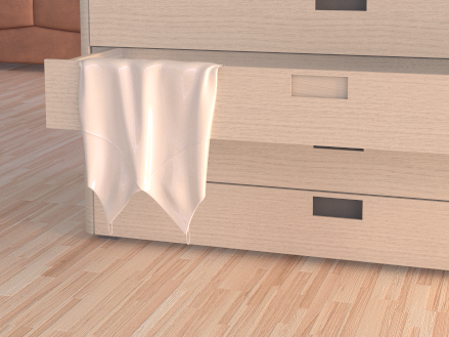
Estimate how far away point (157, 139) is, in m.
1.736
